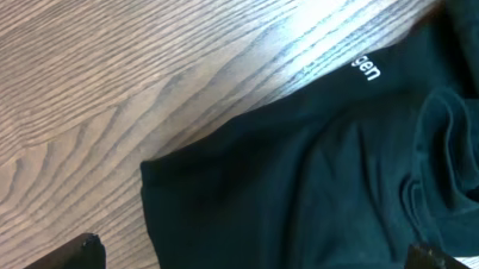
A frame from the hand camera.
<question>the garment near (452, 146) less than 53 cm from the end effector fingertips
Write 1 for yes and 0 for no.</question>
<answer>1</answer>
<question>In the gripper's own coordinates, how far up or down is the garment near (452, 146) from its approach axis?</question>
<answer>down by 6.2 cm</answer>
